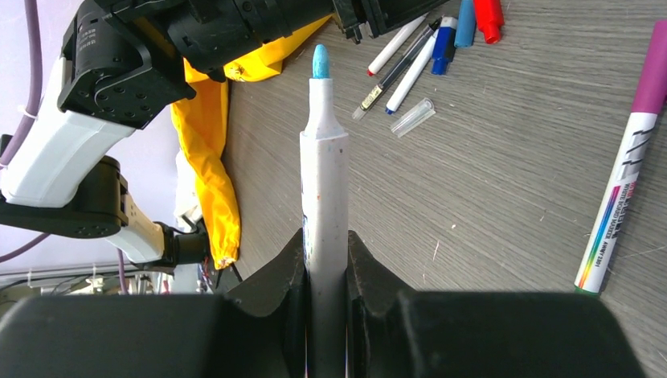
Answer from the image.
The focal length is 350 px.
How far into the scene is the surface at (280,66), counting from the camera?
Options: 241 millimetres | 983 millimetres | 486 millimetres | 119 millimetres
486 millimetres

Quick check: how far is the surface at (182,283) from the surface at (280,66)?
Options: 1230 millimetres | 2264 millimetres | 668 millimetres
668 millimetres

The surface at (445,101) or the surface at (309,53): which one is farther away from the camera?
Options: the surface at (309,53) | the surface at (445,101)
the surface at (309,53)

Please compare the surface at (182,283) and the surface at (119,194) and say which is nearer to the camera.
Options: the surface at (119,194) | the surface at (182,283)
the surface at (119,194)

